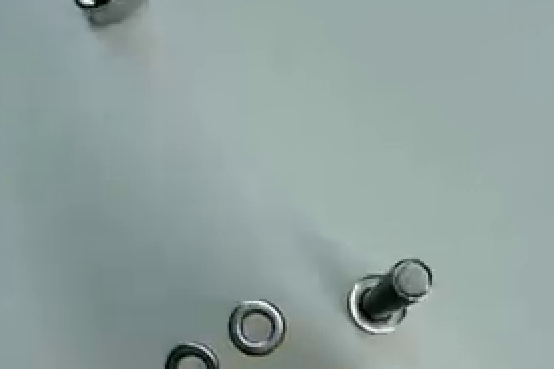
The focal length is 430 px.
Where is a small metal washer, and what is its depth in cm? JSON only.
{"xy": [251, 309], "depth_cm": 14.6}
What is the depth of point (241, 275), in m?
0.15
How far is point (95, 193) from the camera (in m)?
0.17
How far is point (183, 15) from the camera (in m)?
0.20
